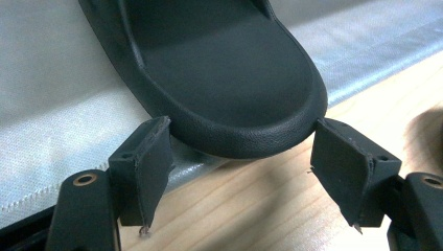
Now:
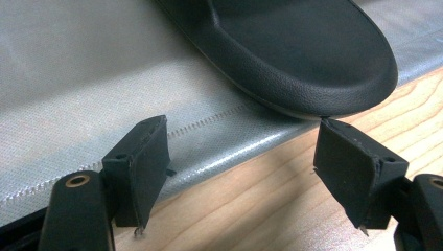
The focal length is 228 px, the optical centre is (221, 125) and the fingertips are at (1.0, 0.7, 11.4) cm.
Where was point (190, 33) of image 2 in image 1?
[120, 69]
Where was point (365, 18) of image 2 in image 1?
[292, 42]
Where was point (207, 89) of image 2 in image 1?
[144, 117]
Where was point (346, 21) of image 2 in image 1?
[275, 47]
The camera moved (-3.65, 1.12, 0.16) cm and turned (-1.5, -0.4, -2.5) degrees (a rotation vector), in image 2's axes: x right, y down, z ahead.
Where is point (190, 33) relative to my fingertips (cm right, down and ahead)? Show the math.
Same point in image 1: (120, 69)
Lens distortion: small
With the camera's turn undone = (120, 69) rotated by (1.5, 0.4, 2.5) degrees = (124, 58)
Shift in x = 124 - 190 = -66 px
Pixels from centre = 124 - 221 = -97 px
Depth = (focal length * move right - pixels from centre * move ahead) / shift = (228 * (-3.65) - (-97) * 0.16) / (-66) = (-832.2 - (-15.52)) / (-66) = -816.68 / (-66) = 12.4 cm
Right of the camera = (x - centre x) * depth / focal length = (190 - 221) * 12.4 / 228 = -1.7 cm
Down from the camera = (y - centre y) * depth / focal length = (33 - 125) * 12.4 / 228 = -5.0 cm
From the fingertips = (right, down, depth) - fingertips = (-1.7, -5.0, 12.4) - (1.0, 0.7, 11.4) = (-2.7, -5.7, 1.0) cm
Between the fingers? no
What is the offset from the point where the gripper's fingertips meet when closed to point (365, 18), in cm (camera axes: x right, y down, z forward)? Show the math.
Same point in image 1: (292, 42)
Lens distortion: small
With the camera's turn undone = (292, 42) rotated by (1.5, 0.4, 2.5) degrees = (298, 38)
Shift in x = 298 - 365 = -67 px
Pixels from centre = 298 - 221 = 77 px
Depth = (focal length * move right - pixels from centre * move ahead) / shift = (228 * (-3.65) - 77 * 0.16) / (-67) = (-832.2 - 12.32) / (-67) = -844.52 / (-67) = 12.6 cm
Right of the camera = (x - centre x) * depth / focal length = (365 - 221) * 12.6 / 228 = 8.0 cm
Down from the camera = (y - centre y) * depth / focal length = (18 - 125) * 12.6 / 228 = -5.9 cm
From the fingertips = (right, down, depth) - fingertips = (8.0, -5.9, 12.6) - (1.0, 0.7, 11.4) = (7.0, -6.6, 1.2) cm
Between the fingers? no
